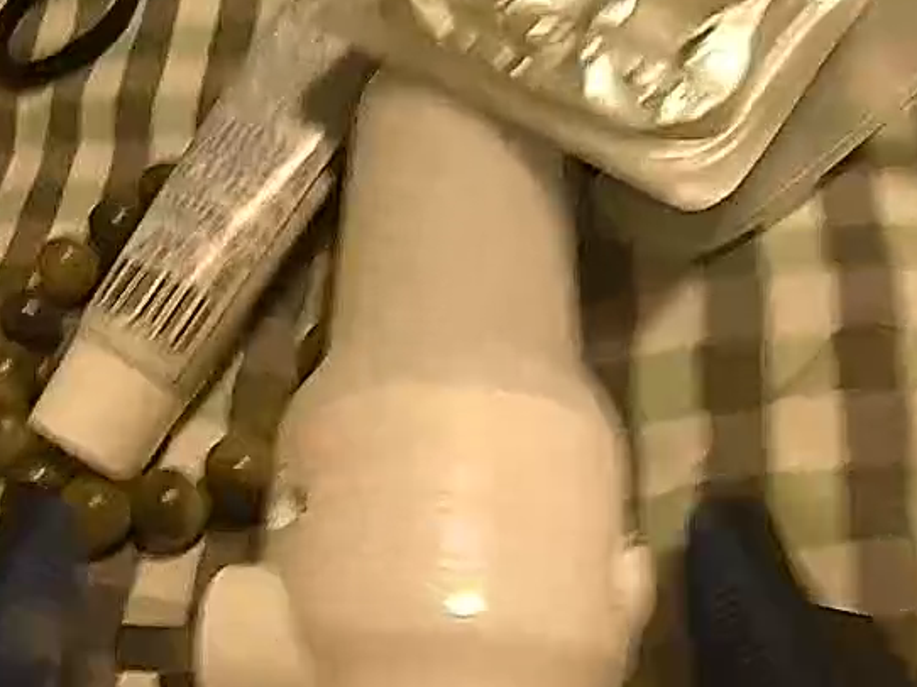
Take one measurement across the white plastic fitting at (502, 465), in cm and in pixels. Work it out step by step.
Physical span ≈ 3.9 cm
Endpoints: (295, 399), (627, 505)
Span in pixels = √((627 - 295)² + (505 - 399)²) = 349 px
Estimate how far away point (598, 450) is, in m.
0.107
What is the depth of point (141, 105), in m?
0.203
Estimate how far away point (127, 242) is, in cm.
17.5
